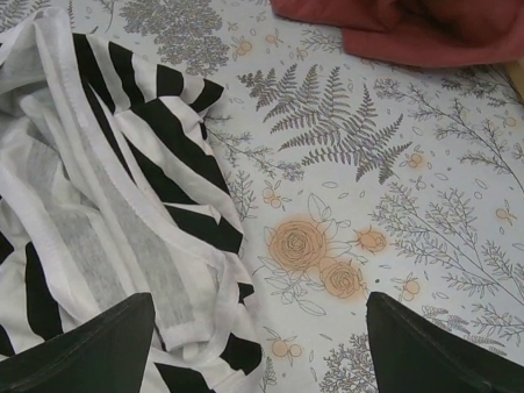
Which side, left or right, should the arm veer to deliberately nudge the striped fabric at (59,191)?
left

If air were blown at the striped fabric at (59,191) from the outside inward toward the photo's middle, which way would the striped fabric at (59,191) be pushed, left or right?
right

